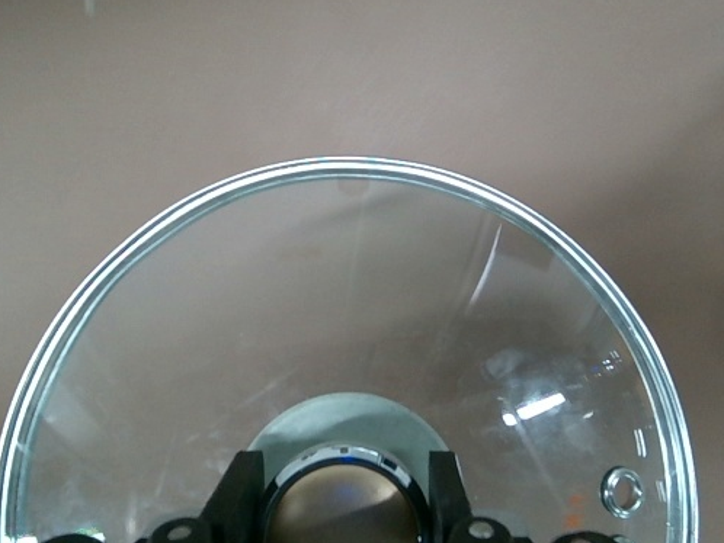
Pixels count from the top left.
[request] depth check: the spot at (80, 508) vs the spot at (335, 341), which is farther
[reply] the spot at (335, 341)
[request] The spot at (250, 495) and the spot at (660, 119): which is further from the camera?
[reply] the spot at (660, 119)
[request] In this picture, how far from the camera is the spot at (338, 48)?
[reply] 0.373 metres
